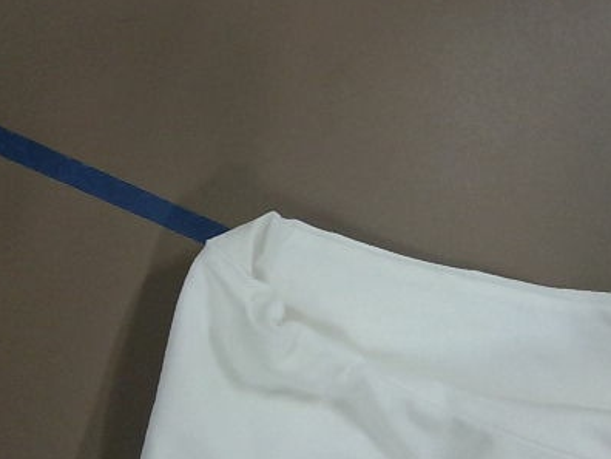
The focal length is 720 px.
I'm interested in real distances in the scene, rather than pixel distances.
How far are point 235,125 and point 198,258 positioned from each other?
2.38 inches

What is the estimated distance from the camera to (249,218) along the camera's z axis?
0.957ft

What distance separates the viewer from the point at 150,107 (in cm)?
28.6

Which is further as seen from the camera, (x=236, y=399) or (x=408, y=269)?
(x=408, y=269)

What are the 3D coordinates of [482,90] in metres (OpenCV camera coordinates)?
(0.081, -0.064, 0.324)

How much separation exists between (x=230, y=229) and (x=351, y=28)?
10.3 cm

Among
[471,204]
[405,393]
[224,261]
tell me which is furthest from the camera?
[471,204]

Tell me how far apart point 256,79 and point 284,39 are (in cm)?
2.2

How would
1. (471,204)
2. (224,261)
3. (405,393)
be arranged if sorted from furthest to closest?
(471,204) > (405,393) > (224,261)

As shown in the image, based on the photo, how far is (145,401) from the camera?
27.6 centimetres

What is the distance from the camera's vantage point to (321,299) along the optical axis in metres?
0.282

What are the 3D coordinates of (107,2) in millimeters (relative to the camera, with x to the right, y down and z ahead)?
(-79, -91, 284)

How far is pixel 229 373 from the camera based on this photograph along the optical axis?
0.273m

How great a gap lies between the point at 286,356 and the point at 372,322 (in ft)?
0.124

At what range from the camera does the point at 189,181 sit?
0.941 feet

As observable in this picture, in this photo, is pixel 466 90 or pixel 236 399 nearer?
pixel 236 399

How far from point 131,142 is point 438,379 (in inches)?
6.13

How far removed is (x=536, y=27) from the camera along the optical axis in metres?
0.334

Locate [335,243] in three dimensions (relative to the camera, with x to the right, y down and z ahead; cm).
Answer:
(1.2, 0.5, 28.7)

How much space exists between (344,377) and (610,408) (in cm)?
13.0

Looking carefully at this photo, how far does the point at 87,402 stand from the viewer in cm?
27.1

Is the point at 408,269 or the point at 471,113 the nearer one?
the point at 408,269

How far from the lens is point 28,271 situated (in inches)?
10.61
